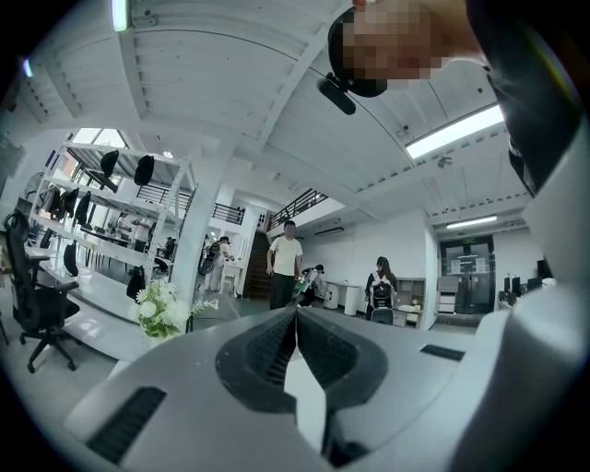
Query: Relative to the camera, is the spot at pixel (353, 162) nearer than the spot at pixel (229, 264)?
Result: yes
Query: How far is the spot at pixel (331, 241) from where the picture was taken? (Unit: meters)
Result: 4.25 m
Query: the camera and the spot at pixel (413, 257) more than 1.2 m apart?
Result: yes
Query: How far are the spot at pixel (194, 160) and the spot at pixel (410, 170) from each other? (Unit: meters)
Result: 5.40 m
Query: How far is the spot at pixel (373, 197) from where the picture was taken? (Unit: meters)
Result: 2.22 m
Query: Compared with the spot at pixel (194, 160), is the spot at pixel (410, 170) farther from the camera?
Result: no
